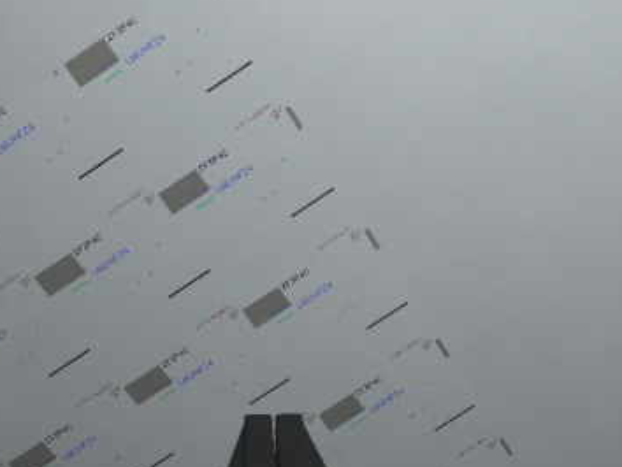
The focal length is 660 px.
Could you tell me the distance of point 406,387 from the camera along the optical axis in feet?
0.896

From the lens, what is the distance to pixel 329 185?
0.244 m

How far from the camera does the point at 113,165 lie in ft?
0.748

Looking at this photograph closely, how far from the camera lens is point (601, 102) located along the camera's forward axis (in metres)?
0.253
